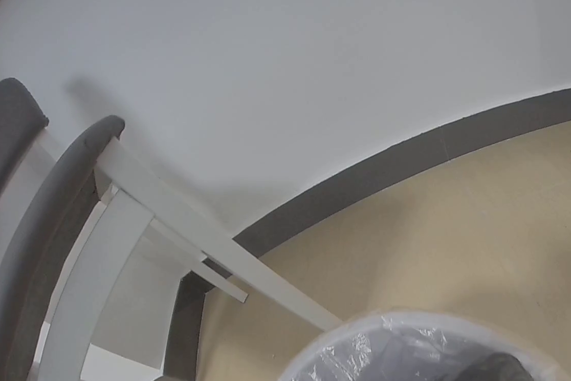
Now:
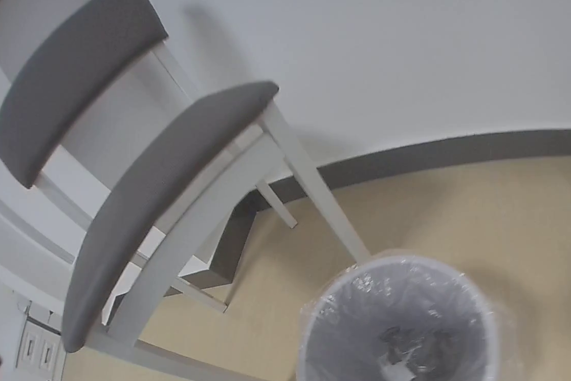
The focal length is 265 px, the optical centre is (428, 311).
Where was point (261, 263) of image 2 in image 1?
[220, 352]
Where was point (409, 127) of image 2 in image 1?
[342, 146]
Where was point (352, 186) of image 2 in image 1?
[298, 235]
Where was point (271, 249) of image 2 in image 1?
[227, 333]
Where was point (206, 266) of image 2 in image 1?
[159, 372]
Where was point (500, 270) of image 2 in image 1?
[505, 284]
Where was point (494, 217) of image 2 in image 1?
[474, 221]
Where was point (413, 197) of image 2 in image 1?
[371, 227]
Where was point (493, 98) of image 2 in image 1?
[432, 84]
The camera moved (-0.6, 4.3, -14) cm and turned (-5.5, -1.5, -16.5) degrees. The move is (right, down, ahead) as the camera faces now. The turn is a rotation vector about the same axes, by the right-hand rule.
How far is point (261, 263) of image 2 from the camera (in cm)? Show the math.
Same point in image 1: (220, 352)
Lens distortion: too large to triangulate
Estimated depth ≈ 70.3 cm
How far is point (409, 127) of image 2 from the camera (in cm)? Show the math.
Same point in image 1: (342, 146)
Lens distortion: too large to triangulate
Estimated depth ≈ 59.5 cm
